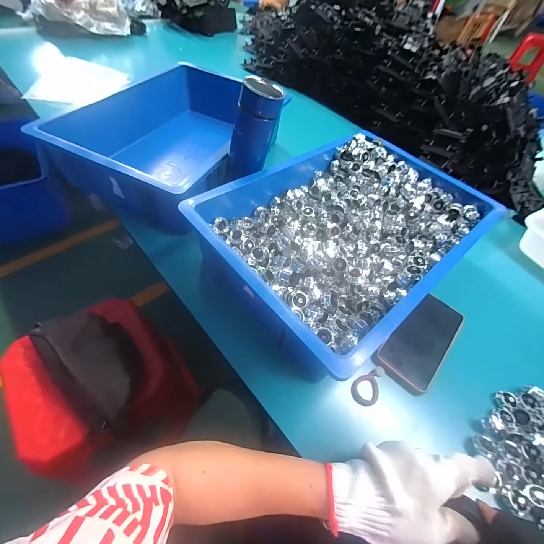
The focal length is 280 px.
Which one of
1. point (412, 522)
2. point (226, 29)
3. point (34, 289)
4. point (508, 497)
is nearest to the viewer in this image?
point (412, 522)

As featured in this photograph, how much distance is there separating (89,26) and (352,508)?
1662mm

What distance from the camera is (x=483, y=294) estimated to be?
2.270ft

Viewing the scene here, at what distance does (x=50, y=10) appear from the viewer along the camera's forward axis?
1050 millimetres

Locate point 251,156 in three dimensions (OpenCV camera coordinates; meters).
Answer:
(-0.034, -0.197, 0.470)

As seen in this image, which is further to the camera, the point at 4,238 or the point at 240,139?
the point at 4,238

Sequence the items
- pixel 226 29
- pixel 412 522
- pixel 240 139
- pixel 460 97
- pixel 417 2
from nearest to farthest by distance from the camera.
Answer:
pixel 412 522, pixel 240 139, pixel 460 97, pixel 417 2, pixel 226 29

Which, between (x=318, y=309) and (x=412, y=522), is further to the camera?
(x=318, y=309)

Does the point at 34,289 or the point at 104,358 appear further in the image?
the point at 34,289

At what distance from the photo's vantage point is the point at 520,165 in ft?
2.085

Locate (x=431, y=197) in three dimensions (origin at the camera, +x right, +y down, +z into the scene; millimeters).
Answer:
(308, -144, 532)

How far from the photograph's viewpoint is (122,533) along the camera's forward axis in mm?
202

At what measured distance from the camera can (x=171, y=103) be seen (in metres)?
0.766

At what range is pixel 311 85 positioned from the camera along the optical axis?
1.016 metres

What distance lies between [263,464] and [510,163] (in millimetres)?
807

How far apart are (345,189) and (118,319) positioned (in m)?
0.592

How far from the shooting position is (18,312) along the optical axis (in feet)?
3.880

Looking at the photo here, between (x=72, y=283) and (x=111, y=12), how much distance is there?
1.158 m

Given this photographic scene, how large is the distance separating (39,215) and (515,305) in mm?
1963

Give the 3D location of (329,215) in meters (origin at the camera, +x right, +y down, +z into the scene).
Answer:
(0.104, -0.102, 0.499)

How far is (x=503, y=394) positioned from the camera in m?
0.391

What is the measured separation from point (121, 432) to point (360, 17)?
124.9cm

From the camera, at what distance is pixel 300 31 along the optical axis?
3.098 ft
